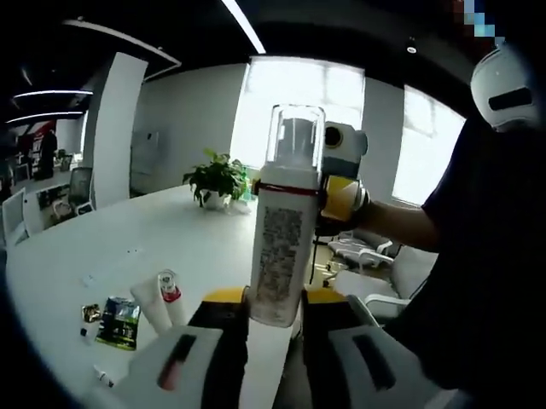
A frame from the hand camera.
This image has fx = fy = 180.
Pixel 234,313 — depth? Estimated at 78 mm.
How far away from the viewer does pixel 167,130 sit? I'd estimate 2536 mm.
camera to pixel 282,255 longer than camera to pixel 227,116? (Y/N) N.
From this vantage point, how far off is pixel 313,161? The depth is 79 mm.
What's the depth of pixel 154,112 in this frame? Somewhere near 2497 mm.
From this vantage point, how far off is pixel 189,229? That's 770 mm.
distance pixel 189,229 and pixel 313,161 roughly 822 mm
